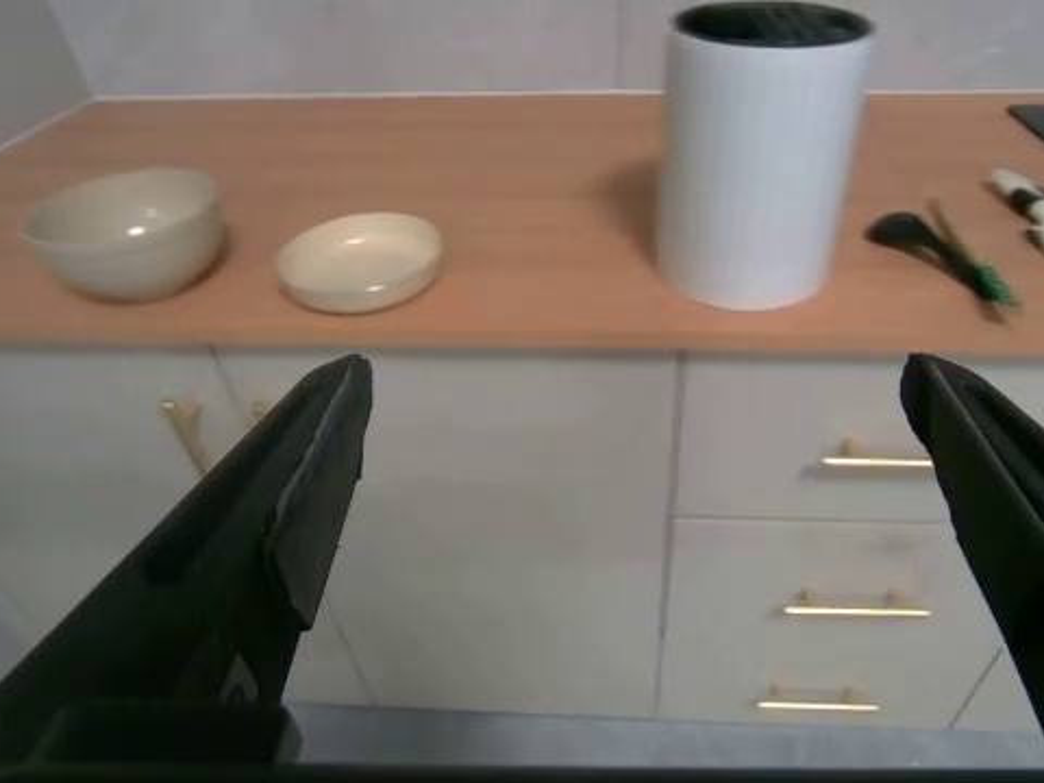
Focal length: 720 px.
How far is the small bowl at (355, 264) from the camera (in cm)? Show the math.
Actual size ~ 12.8 cm
Edges: (280, 275), (441, 252)
Size in pixels = sqrt((441 - 280)**2 + (275 - 252)**2) = 163 px
Distance from the camera = focal length * actual size / size in pixels = 720 * 12.8 / 163 = 56.5 cm
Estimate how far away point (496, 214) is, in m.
0.68
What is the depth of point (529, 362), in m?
0.56
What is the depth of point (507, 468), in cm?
65.6
